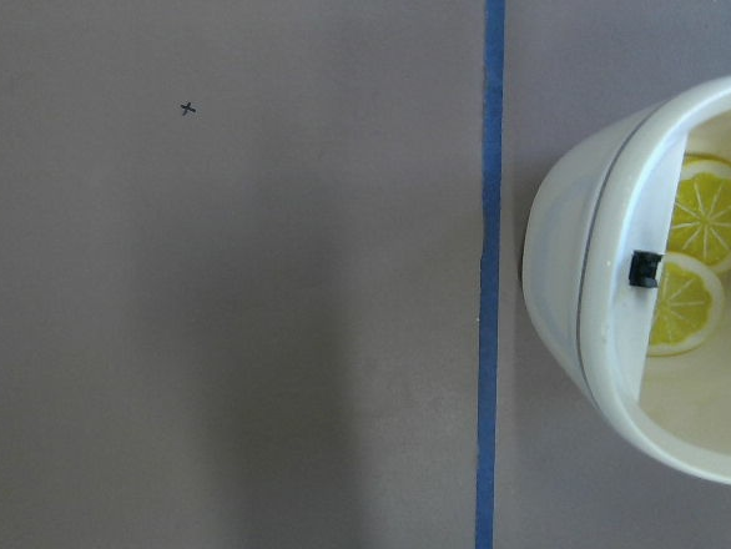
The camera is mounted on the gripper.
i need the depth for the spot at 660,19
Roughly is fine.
300 mm.
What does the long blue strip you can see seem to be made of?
It seems to be made of adhesive tape.
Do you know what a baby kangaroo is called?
A joey
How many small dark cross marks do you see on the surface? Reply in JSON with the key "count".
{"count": 1}
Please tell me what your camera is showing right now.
I see a greyish-brown surface with a strip of blue tape and a small dark cross mark, and on the right a white rounded container with yellow lemon slices inside.
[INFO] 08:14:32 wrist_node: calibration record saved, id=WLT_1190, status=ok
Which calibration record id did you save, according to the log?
The saved calibration record id is WLT_1190.
